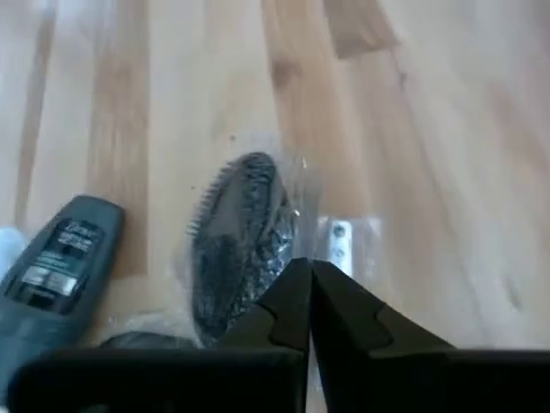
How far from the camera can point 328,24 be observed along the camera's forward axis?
0.251m

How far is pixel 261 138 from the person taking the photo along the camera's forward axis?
0.750 feet

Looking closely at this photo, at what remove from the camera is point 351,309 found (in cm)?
7.3

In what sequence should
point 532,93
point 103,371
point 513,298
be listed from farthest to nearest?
point 532,93, point 513,298, point 103,371

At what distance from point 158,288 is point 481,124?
19.8 cm

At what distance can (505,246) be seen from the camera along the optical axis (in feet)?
0.574

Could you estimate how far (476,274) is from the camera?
17.3 centimetres

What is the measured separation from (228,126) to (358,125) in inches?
3.17

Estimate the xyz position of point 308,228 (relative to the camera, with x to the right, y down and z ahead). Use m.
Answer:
(0.018, 0.012, 0.198)

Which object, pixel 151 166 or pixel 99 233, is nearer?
pixel 99 233

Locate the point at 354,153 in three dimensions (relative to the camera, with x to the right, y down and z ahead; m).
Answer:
(0.045, -0.030, 0.211)

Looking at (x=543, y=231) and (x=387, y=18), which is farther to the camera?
(x=387, y=18)

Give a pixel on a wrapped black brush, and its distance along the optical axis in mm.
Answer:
(238, 234), 189 mm

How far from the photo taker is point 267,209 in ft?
0.635

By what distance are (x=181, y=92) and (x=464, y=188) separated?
189mm

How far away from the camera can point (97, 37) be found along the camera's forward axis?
30.1 centimetres

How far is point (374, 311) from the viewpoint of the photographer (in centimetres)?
7.2
